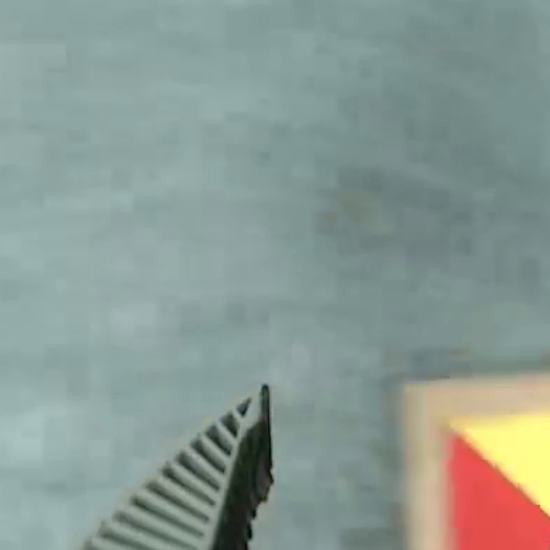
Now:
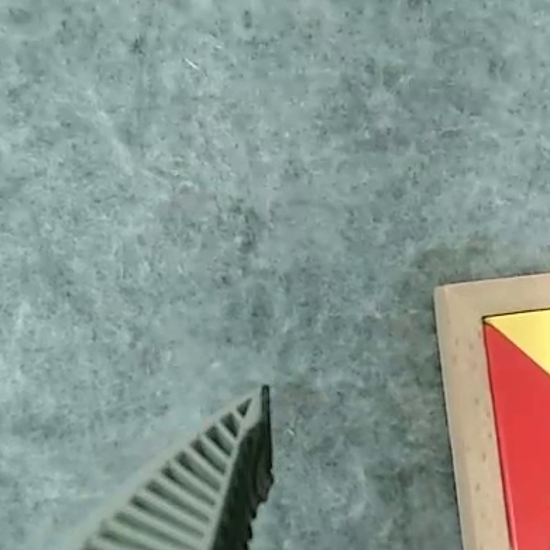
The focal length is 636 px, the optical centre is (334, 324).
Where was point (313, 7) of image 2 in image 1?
[311, 106]
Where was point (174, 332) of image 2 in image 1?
[163, 412]
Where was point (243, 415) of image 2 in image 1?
on the gripper
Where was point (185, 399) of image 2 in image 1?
hidden
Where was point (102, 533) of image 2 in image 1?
on the gripper
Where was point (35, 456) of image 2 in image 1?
[43, 511]
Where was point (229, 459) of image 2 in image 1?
on the gripper
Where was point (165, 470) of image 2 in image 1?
on the gripper
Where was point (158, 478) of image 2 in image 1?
on the gripper
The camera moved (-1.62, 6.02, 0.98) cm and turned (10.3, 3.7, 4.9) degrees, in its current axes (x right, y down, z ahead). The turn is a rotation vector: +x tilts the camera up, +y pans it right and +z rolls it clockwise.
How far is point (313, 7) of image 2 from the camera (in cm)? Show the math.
Same point in image 1: (311, 106)
Lens distortion: small
Without the rotation = (311, 106) rotated by (-10.3, -3.7, -4.9) degrees = (258, 231)
Shift in y = 231 - 7 = 224 px
Pixels from centre = 231 - 324 = -93 px
Depth = (focal length * move down - pixels from centre * move ahead) / shift = (636 * 6.02 - (-93) * 0.98) / 224 = (3828.72 - (-91.14)) / 224 = 3919.86 / 224 = 17.5 cm
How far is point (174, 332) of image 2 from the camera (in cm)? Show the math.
Same point in image 1: (163, 412)
Lens distortion: small
Without the rotation = (163, 412) rotated by (-10.3, -3.7, -4.9) degrees = (123, 553)
Shift in y = 553 - 332 = 221 px
Pixels from centre = 553 - 324 = 229 px
Depth = (focal length * move down - pixels from centre * move ahead) / shift = (636 * 6.02 - 229 * 0.98) / 221 = (3828.72 - 224.42) / 221 = 3604.3 / 221 = 16.3 cm
